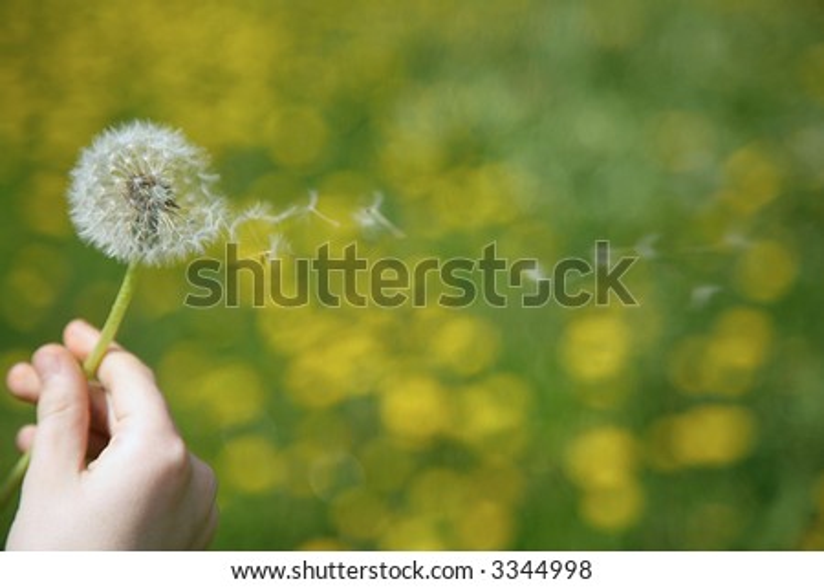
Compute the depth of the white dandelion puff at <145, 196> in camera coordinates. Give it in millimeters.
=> 581 millimeters
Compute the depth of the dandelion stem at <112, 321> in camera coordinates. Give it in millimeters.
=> 560 millimeters
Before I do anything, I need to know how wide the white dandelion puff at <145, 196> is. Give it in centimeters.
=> 4.3 centimeters
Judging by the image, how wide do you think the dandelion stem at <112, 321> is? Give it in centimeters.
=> 0.4 centimeters
